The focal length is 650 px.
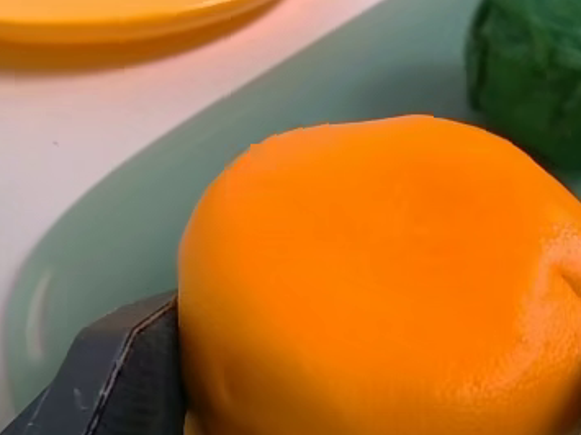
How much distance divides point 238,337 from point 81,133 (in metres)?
0.125

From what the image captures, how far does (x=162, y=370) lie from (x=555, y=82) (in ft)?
0.391

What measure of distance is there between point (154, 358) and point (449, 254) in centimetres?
4.0

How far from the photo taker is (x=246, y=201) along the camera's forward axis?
91 millimetres

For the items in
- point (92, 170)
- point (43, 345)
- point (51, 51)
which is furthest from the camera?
point (51, 51)

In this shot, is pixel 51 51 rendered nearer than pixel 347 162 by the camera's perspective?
No

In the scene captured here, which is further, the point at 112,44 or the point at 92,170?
the point at 112,44

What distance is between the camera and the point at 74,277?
14.8 centimetres

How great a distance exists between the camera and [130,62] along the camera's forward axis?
0.210m

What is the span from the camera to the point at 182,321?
0.089 m

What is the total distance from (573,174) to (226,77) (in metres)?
0.107

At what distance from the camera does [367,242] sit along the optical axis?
0.283 ft

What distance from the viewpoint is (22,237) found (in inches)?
6.28

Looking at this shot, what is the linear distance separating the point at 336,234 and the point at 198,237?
19 mm

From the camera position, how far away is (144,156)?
176 millimetres

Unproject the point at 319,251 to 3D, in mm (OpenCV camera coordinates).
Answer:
(4, 5, 85)

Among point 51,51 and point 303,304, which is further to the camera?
point 51,51

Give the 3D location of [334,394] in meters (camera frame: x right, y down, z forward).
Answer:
(0.005, 0.021, 0.073)

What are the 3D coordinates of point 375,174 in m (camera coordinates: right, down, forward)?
(0.013, -0.006, 0.095)

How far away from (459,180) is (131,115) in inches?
4.90

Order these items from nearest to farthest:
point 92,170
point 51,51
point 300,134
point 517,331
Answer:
point 517,331 → point 300,134 → point 92,170 → point 51,51

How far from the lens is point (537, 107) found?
0.159 m

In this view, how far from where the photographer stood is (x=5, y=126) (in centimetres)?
18.7
